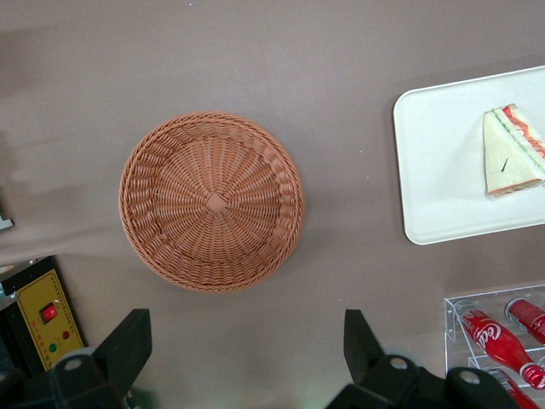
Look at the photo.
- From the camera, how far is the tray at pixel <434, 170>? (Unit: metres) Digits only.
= 0.565
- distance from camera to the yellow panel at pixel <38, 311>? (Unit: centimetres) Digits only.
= 53.3
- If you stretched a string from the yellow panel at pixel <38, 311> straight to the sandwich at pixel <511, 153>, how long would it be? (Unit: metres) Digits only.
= 0.786
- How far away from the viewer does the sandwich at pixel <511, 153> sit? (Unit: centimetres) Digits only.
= 50.0
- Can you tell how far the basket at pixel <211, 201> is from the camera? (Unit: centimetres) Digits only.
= 56.3
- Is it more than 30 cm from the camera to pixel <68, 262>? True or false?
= True
